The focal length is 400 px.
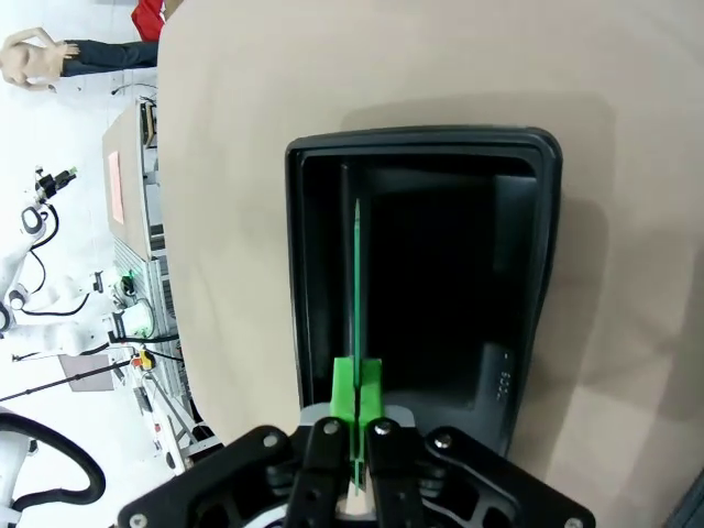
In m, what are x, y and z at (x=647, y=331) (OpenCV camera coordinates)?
(0.103, 0.020, 0.109)

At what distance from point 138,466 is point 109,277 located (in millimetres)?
1753

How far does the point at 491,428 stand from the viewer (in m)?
0.166

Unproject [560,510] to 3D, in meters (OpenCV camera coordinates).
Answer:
(0.046, 0.052, 0.067)

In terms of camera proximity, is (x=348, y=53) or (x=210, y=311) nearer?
(x=348, y=53)

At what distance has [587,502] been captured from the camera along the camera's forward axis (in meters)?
0.132

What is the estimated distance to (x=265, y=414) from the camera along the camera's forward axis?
0.364 meters

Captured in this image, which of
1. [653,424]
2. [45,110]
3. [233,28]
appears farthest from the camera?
[45,110]

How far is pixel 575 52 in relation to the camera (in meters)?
0.107

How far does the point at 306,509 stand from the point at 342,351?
0.158 meters

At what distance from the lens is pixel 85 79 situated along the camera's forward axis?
2191 millimetres

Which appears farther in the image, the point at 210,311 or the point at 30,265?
the point at 30,265

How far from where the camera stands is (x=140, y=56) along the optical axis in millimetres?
2055

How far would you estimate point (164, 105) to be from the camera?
0.436 meters

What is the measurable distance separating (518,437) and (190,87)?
0.418m

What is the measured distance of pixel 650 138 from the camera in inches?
3.79

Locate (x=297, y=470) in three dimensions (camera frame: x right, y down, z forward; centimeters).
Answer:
(-1.5, 5.4, 9.8)

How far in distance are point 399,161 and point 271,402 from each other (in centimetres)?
26.5

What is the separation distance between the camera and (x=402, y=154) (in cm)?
14.6

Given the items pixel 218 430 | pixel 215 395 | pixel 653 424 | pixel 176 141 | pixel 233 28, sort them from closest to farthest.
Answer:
pixel 653 424 → pixel 233 28 → pixel 176 141 → pixel 215 395 → pixel 218 430

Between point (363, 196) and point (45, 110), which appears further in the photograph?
point (45, 110)

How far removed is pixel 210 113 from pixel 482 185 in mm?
282

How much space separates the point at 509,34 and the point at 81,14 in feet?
11.147
